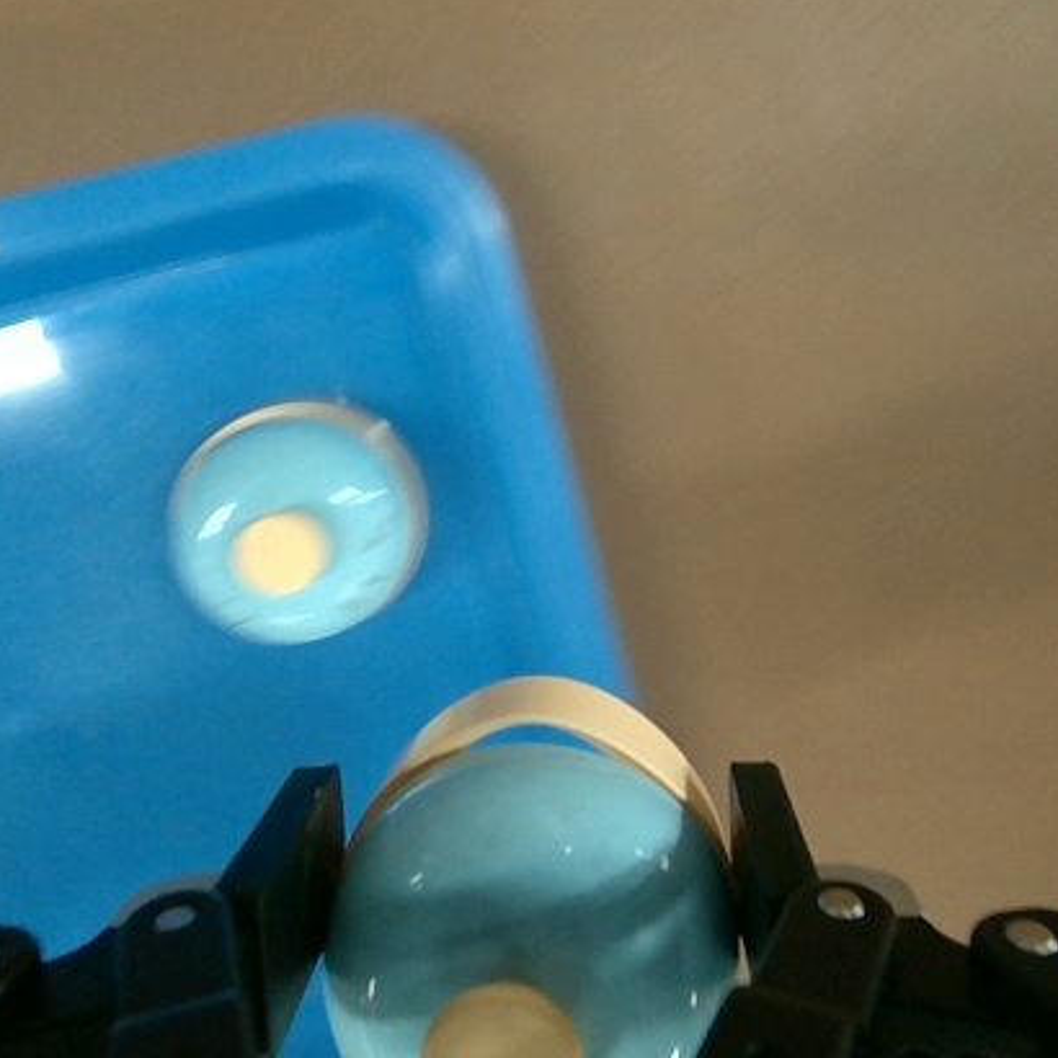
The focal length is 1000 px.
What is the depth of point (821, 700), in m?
0.311
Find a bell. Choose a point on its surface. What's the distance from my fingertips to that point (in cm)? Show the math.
Where the fingertips would meet: at (533, 806), depth ~ 16.4 cm
Bell: at (532, 901), depth ~ 12.4 cm
Ahead = object depth - fingertip depth = 12.4 - 16.4 = -4.0 cm
Right of the fingertips ~ 0.3 cm
Down from the fingertips ~ -0.3 cm
Total distance = sqrt(ahead**2 + right**2 + down**2) = sqrt((-4.0)**2 + 0.3**2 + (-0.3)**2) = 4.0 cm
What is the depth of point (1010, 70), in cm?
28.6
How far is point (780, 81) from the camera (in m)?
0.278
